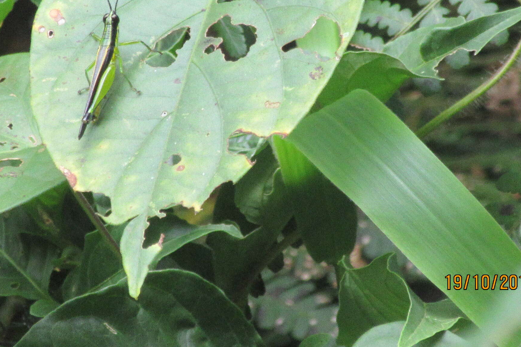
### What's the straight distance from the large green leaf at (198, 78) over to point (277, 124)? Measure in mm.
19 mm

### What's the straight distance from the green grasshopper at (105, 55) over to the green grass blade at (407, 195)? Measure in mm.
60 mm

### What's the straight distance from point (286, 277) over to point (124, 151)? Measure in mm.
78 mm

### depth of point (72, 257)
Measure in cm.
15.4 cm

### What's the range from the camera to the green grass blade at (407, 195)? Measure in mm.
124 mm

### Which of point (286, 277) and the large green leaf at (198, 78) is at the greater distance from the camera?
point (286, 277)

